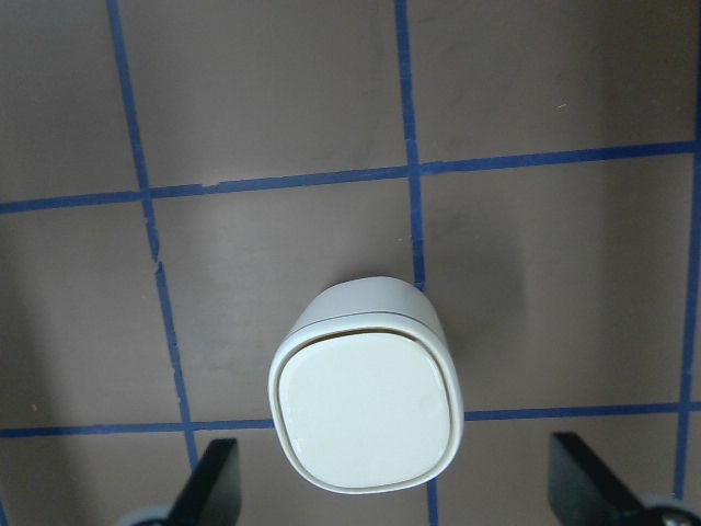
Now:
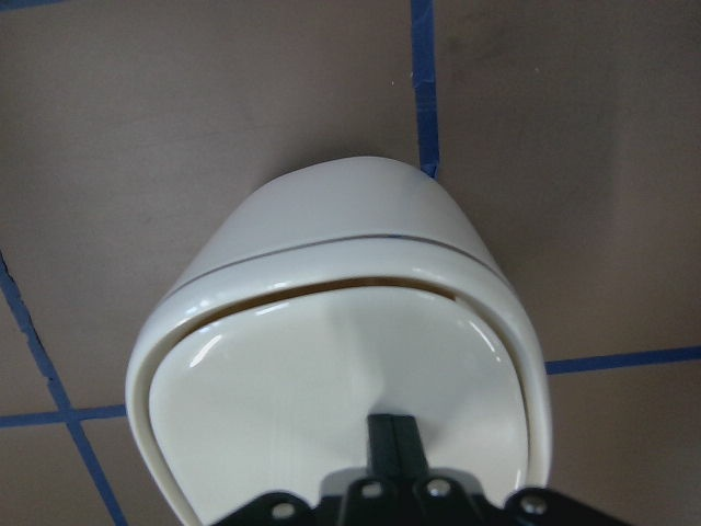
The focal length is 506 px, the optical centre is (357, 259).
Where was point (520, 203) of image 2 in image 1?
[472, 307]
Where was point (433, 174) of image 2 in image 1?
[421, 288]
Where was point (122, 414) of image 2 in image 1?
[220, 427]
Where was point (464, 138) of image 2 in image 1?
[439, 270]
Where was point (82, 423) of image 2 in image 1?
[194, 432]
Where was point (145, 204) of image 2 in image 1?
[260, 295]
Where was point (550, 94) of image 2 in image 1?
[485, 249]
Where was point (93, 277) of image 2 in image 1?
[222, 336]
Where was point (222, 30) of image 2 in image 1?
[314, 210]
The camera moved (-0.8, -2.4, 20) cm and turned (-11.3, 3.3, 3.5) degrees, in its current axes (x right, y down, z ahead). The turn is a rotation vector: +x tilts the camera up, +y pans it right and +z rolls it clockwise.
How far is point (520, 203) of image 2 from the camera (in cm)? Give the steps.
Same point in image 1: (472, 307)
Lens distortion: small
Corrected for the turn = (472, 307) rotated by (11.3, -3.3, -3.5) degrees = (441, 201)
Parallax in x = 441 - 520 = -79 px
Pixels from centre = 441 - 357 = 84 px
Depth = (focal length * move right - pixels from centre * move ahead) / parallax = (506 * (-0.8) - 84 * 20) / (-79) = (-404.8 - 1680) / (-79) = -2084.8 / (-79) = 26.4 cm
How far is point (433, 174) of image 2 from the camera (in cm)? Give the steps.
Same point in image 1: (421, 288)
Lens distortion: small
Corrected for the turn = (421, 288) rotated by (11.3, -3.3, -3.5) degrees = (391, 185)
Parallax in x = 391 - 433 = -42 px
Pixels from centre = 391 - 357 = 34 px
Depth = (focal length * move right - pixels from centre * move ahead) / parallax = (506 * (-0.8) - 34 * 20) / (-42) = (-404.8 - 680) / (-42) = -1084.8 / (-42) = 25.8 cm
